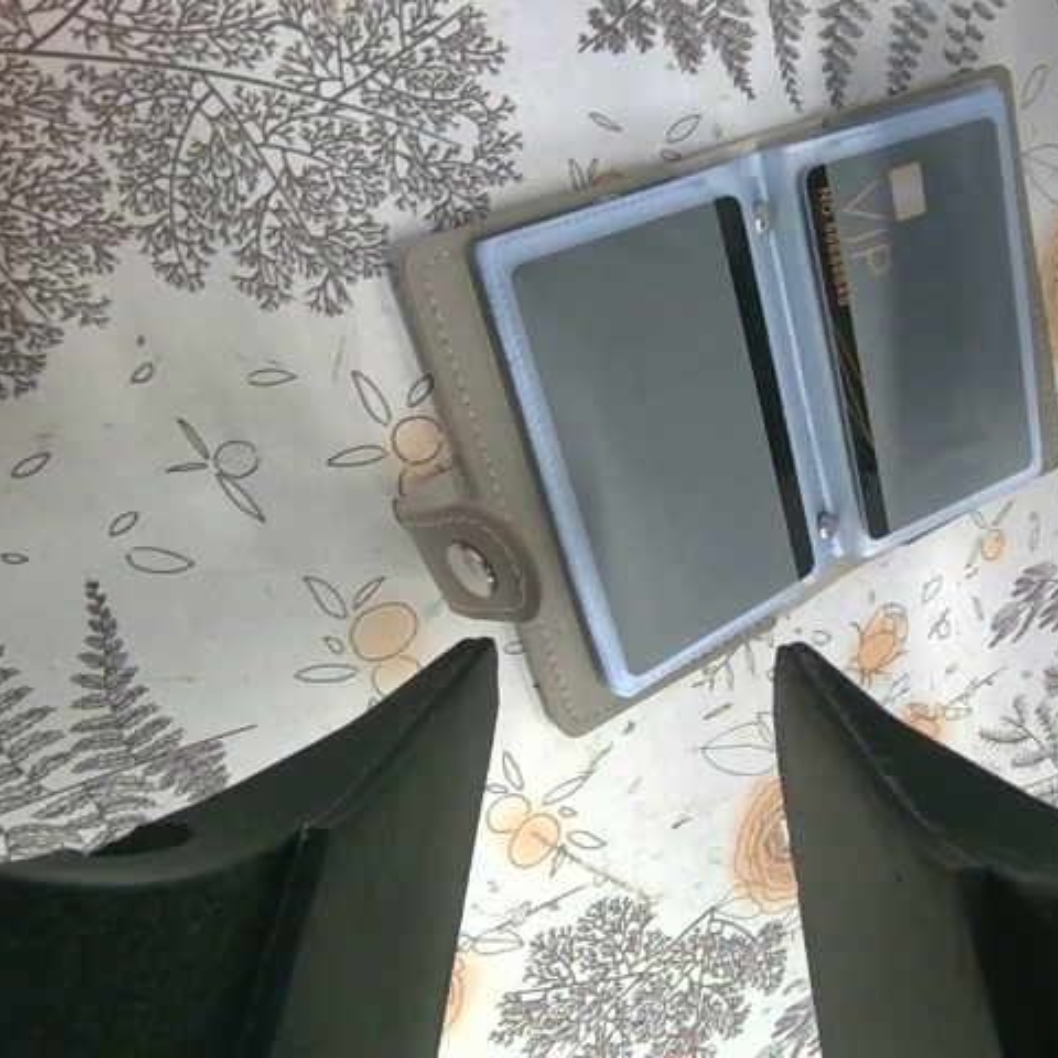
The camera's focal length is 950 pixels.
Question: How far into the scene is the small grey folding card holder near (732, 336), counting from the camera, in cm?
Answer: I'd estimate 19.1 centimetres.

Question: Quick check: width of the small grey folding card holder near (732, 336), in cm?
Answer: I'd put it at 9.8 centimetres.

